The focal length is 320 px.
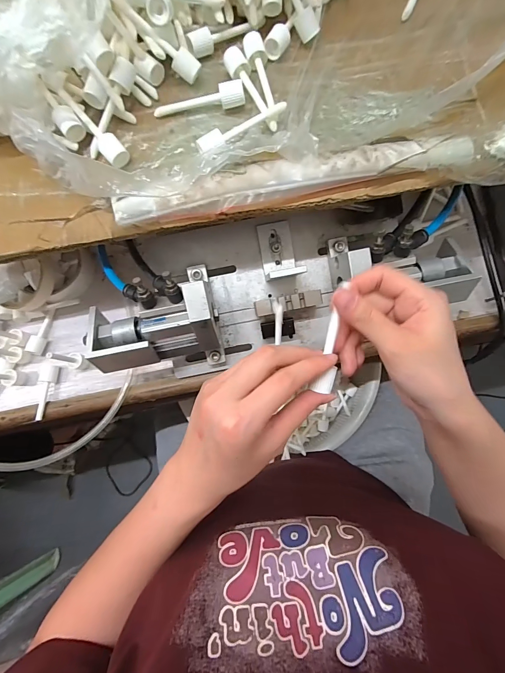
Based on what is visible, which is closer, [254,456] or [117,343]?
[254,456]

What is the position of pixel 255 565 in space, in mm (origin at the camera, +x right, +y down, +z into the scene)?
(2, 153, 213)

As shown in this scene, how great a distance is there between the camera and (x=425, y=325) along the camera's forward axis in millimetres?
216

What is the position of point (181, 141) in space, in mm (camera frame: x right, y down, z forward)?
(-63, -174, 285)

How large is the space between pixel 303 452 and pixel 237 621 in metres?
0.336

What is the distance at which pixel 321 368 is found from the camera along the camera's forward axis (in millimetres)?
218

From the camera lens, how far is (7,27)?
20.9cm

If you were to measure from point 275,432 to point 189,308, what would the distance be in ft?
0.459

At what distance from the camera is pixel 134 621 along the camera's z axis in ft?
0.692

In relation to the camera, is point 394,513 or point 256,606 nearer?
point 256,606

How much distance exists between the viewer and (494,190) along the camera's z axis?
531mm

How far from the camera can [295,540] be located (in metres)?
0.228

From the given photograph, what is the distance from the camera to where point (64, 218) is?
0.921 feet

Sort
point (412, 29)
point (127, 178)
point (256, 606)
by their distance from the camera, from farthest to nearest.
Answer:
point (412, 29) > point (127, 178) > point (256, 606)

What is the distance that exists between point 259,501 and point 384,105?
383 mm

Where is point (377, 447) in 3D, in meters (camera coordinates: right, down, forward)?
(0.194, 0.173, 0.497)

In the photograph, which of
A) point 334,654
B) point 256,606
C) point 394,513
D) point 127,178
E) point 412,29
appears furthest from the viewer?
point 412,29

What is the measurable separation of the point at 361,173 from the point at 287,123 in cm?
8.4

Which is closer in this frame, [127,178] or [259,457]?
[259,457]

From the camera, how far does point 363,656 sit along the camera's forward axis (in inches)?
6.63

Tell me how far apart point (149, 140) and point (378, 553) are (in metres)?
0.371

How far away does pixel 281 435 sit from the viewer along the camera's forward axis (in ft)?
0.721

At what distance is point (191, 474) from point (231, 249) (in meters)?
0.236
